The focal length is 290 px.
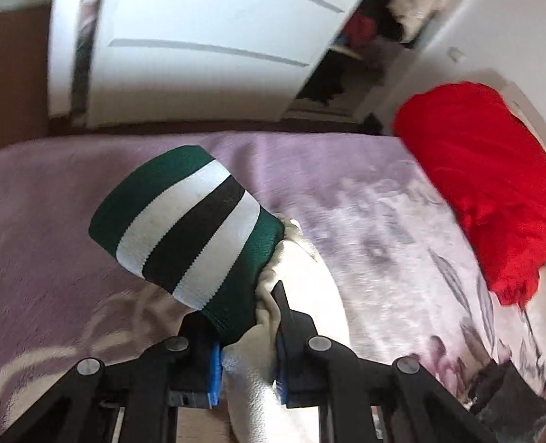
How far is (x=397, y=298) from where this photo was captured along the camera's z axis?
457 millimetres

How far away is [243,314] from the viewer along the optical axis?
0.09 metres

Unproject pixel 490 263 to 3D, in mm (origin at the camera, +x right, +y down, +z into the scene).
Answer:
(668, 134, 695)

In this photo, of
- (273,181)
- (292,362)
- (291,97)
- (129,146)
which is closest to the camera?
(292,362)

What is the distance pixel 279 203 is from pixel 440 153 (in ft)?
2.18

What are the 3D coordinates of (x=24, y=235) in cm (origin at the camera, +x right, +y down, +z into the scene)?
(-26.3, 1.9, 22.6)

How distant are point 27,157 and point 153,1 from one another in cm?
58.0

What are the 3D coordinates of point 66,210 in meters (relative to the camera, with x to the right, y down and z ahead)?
(-0.232, -0.010, 0.268)

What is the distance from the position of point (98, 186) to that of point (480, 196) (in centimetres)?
96.6

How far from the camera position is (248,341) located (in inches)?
3.43

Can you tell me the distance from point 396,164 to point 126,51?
0.83 metres

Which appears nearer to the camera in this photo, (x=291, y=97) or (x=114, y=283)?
(x=114, y=283)

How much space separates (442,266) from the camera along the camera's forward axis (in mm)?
596

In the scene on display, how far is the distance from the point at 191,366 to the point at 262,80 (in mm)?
1117

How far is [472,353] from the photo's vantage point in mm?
505

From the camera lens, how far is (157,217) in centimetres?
8.3

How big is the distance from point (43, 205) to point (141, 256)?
27.9 cm

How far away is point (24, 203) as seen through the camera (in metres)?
0.24

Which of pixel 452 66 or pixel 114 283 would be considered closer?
pixel 114 283

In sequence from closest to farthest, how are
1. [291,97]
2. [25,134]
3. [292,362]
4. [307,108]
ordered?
[292,362]
[25,134]
[291,97]
[307,108]

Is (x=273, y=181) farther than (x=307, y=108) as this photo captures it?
No

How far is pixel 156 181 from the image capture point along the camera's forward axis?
0.284ft

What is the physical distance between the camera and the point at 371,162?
26.54 inches
